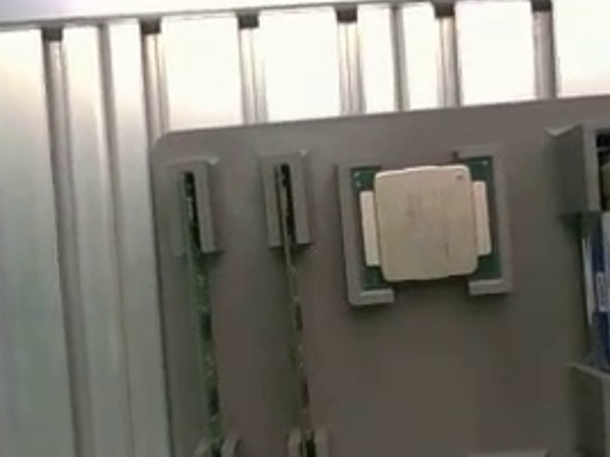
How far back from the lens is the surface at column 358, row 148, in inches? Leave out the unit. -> 14.2
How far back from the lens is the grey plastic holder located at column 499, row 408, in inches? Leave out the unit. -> 14.0
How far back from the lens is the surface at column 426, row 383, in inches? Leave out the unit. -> 14.0
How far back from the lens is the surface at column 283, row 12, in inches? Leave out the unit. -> 14.6
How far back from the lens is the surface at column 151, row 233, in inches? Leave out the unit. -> 14.5
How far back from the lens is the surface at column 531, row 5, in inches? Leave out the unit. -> 14.6
